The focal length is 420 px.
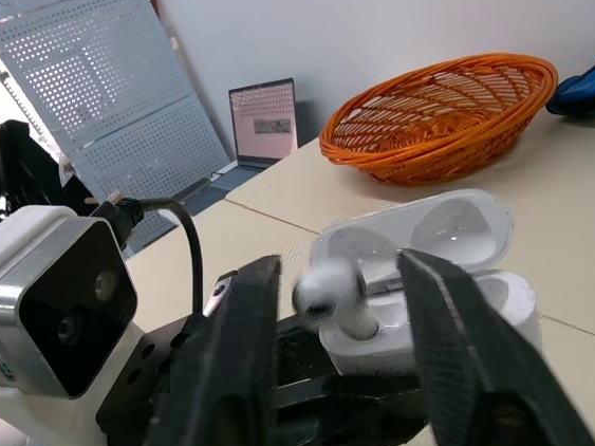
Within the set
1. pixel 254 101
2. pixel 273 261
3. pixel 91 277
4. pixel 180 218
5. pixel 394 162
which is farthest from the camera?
pixel 254 101

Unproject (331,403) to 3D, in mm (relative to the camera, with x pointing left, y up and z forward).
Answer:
(-8, -44, 101)

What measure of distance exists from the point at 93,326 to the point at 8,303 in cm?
2.8

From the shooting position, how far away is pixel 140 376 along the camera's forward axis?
0.14 m

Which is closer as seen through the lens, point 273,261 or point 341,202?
point 273,261

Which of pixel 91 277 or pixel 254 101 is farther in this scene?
pixel 254 101

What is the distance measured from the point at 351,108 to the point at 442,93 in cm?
14.8

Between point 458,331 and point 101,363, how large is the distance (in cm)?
11.1

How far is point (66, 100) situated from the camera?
1.39m

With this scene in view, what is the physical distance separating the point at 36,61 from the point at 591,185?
154.5 centimetres

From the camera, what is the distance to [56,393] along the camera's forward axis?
116 mm

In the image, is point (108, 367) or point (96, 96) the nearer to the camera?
point (108, 367)

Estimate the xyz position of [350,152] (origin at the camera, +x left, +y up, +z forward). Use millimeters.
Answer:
(-67, 89, 520)

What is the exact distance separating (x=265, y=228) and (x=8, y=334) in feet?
1.55

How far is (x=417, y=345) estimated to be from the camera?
84mm

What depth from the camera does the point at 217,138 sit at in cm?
166.2

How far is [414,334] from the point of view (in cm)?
8.5

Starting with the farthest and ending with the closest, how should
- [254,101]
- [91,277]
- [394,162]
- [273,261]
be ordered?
[254,101] → [394,162] → [91,277] → [273,261]

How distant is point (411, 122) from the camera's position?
661mm

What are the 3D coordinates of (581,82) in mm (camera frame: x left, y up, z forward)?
(-345, 170, 487)

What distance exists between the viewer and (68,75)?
1.38 metres

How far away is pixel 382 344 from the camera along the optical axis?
9.9cm

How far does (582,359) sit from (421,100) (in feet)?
1.67
